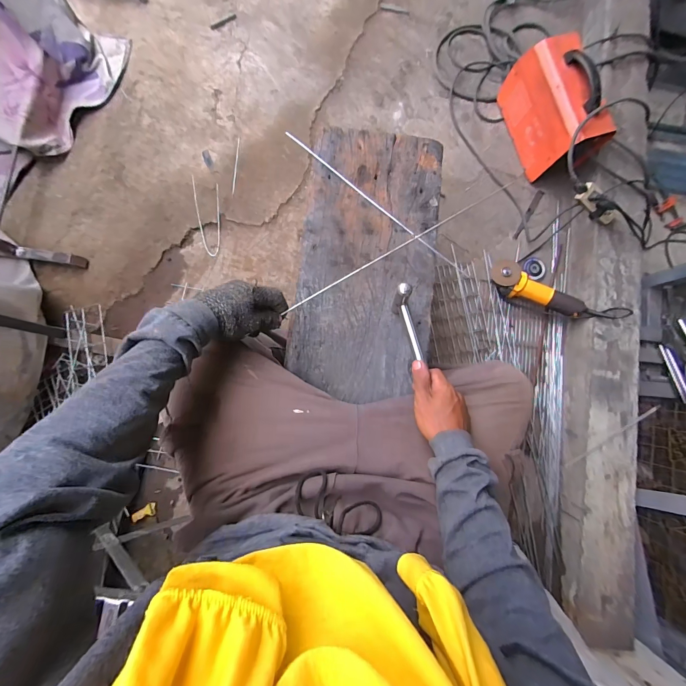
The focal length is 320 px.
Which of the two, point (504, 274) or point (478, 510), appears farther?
point (504, 274)

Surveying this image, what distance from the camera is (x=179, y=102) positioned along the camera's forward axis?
107.1 centimetres

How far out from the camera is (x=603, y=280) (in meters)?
0.923

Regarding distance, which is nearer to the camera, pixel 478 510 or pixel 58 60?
pixel 478 510

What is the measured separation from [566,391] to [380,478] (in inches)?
32.46

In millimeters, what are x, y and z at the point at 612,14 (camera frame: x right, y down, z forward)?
(847, -1030, 1018)

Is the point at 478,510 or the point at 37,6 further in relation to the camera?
the point at 37,6

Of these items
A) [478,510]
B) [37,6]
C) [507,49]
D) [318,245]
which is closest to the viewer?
[478,510]

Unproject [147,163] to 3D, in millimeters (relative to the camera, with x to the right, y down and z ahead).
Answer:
(-628, -575, 1039)

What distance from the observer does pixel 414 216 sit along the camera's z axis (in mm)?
609

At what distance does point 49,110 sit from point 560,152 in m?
1.550

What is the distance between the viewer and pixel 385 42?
110.6cm

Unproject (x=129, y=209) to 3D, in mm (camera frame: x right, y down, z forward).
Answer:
(-677, -424, 1029)

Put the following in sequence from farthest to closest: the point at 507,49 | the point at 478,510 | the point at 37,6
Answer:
the point at 507,49 → the point at 37,6 → the point at 478,510

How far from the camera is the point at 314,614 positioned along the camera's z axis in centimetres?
25.4

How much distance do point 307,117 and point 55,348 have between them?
1058 millimetres

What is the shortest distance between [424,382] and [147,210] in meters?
1.042

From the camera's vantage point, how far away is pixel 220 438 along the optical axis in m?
0.443

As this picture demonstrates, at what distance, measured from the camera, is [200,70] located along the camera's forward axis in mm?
1087

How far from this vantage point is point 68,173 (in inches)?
40.30

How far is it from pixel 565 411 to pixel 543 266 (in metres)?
0.452

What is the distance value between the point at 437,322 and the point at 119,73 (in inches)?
51.91

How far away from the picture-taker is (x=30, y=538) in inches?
8.23
